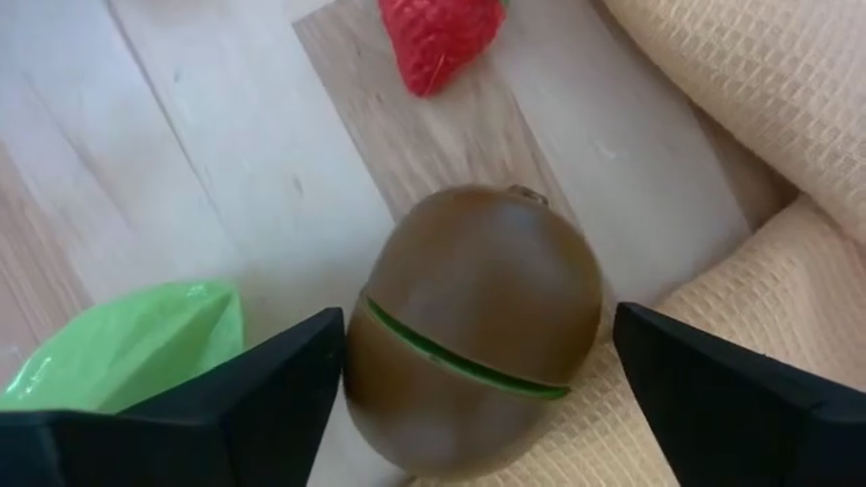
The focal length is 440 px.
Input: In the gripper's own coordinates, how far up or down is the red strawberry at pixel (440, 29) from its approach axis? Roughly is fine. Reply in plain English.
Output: You'd move 3 in up.
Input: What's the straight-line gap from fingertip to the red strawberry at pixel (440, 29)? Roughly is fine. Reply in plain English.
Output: It measures 3 in.
